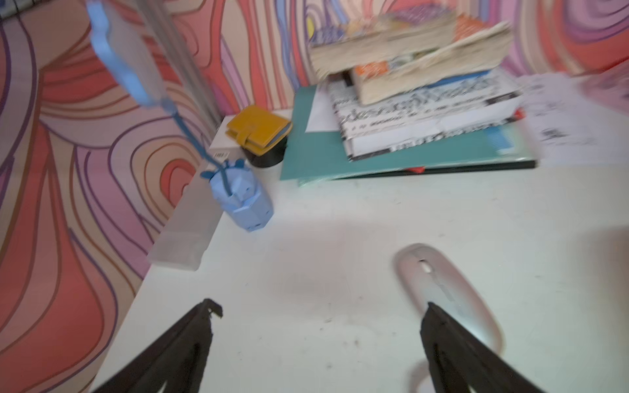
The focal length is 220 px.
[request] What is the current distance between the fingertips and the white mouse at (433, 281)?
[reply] 19.4 cm
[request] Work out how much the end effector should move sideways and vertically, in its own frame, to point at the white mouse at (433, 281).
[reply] 12.8 cm right; 9.8 cm down
